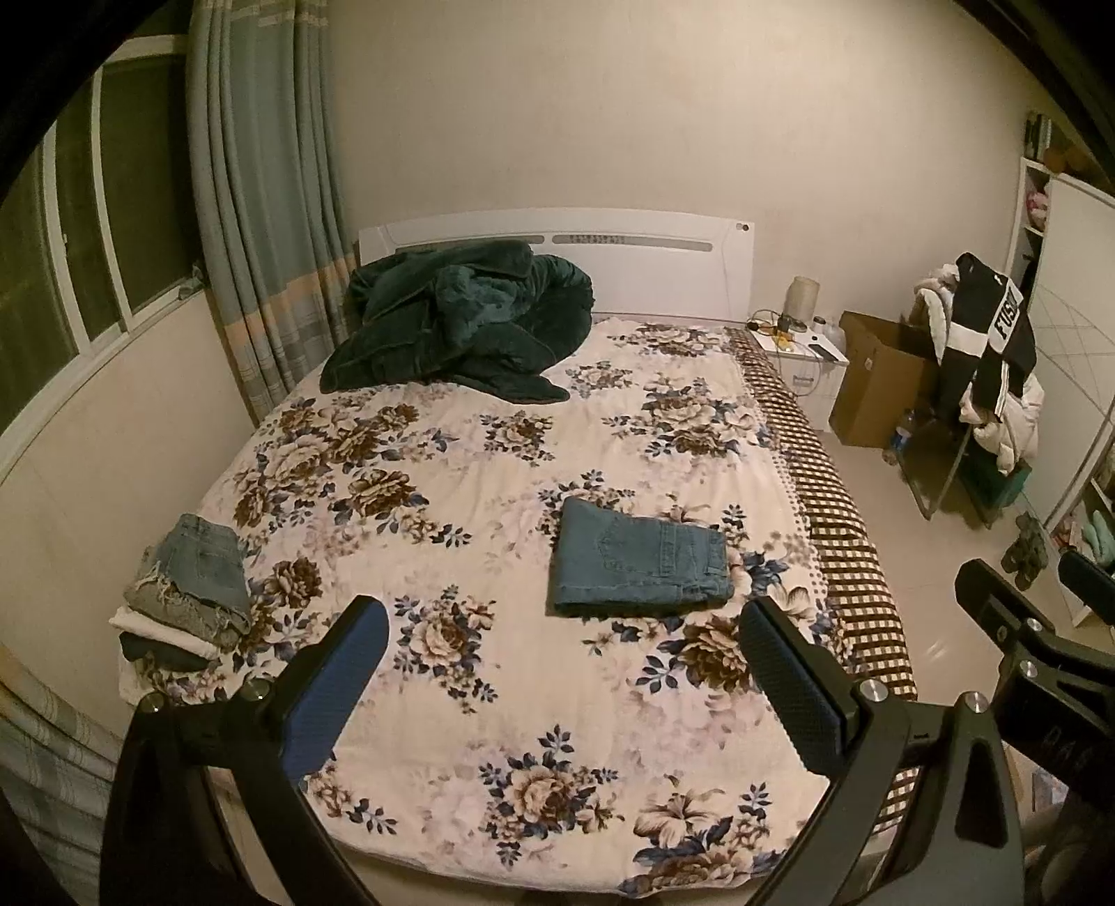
Input: how long is the thing, the jeans at pixel (638, 558)
I need it in cm. Just the number.
Output: 33.6
Input: At which pixel can you see the bed, and how far away, in cm?
Output: (433, 732), 57.9 cm
